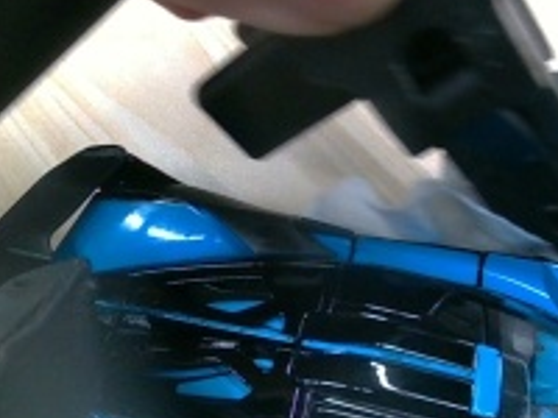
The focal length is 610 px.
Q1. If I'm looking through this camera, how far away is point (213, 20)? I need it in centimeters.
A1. In camera coordinates, point (213, 20) has a depth of 20.3 centimeters.

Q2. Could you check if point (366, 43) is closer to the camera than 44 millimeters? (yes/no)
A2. no

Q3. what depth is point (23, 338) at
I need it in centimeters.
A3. The camera is separated from point (23, 338) by 6.7 centimeters.

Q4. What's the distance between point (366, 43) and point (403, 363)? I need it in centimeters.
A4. The distance separating point (366, 43) and point (403, 363) is roughly 4.6 centimeters.

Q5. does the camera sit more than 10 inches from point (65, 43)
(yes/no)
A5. no

